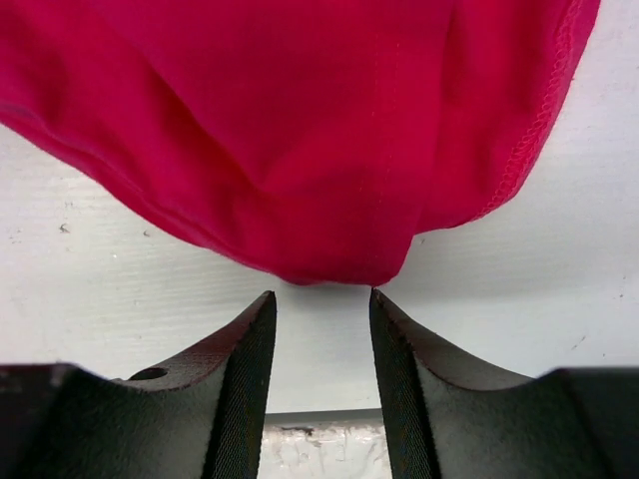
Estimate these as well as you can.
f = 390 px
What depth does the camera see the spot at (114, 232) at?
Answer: 14.8 centimeters.
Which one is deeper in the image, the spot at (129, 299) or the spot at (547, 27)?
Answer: The spot at (129, 299).
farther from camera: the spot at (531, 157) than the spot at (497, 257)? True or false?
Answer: False.
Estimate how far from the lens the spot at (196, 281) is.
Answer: 15.9 centimeters.
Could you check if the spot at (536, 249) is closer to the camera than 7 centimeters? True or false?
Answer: False.
